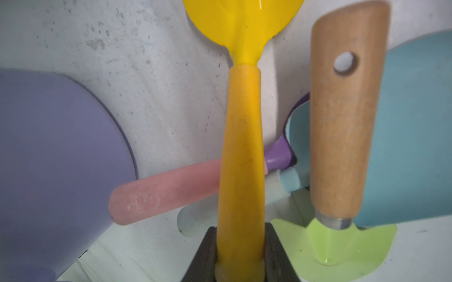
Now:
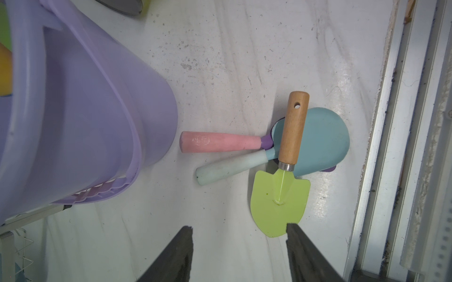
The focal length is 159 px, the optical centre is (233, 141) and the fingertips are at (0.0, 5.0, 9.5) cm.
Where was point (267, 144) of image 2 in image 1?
[281, 159]
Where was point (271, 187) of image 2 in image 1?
[307, 244]
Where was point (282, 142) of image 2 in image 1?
[316, 174]
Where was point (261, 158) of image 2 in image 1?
[275, 195]
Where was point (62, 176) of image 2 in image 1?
out of view
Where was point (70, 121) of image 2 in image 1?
out of view
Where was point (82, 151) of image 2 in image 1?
out of view
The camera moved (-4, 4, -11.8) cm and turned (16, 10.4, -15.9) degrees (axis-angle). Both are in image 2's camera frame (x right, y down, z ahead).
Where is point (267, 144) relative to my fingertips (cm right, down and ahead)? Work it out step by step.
Match in image 1: (281, 159)
Lens distortion: small
With the camera's turn undone = (281, 159) rotated by (-16, -10.4, 15.9) degrees = (240, 214)
Disparity in y = 214 - 144 = 70 px
Pixels from centre = 214 - 141 = 73 px
Depth = (focal length · move down - pixels from centre · move ahead) / disparity = (159 · 4 - 73 · (-11.8)) / 70 = (636 - (-861.4)) / 70 = 1497.4 / 70 = 21.4 cm
Right of the camera = (x - centre x) · depth / focal length = (267 - 233) · 21.4 / 159 = 4.6 cm
Down from the camera = (y - centre y) · depth / focal length = (144 - 141) · 21.4 / 159 = 0.4 cm
Offset = (right, down, depth) - fingertips = (4.6, 0.4, 21.4) - (0.0, 5.0, 9.5) = (4.6, -4.6, 11.9) cm
Between the fingers? no
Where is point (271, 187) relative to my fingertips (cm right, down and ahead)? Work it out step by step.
Match in image 1: (307, 244)
Lens distortion: small
With the camera's turn undone = (307, 244) rotated by (-16, -10.4, 15.9) degrees = (246, 332)
Disparity in y = 332 - 187 = 145 px
Pixels from centre = 332 - 141 = 191 px
Depth = (focal length · move down - pixels from centre · move ahead) / disparity = (159 · 4 - 191 · (-11.8)) / 145 = (636 - (-2253.8)) / 145 = 2889.8 / 145 = 19.9 cm
Right of the camera ≈ 4.8 cm
Down from the camera ≈ 5.4 cm
Offset = (right, down, depth) - fingertips = (4.8, 5.4, 19.9) - (0.0, 5.0, 9.5) = (4.8, 0.4, 10.4) cm
Between the fingers? no
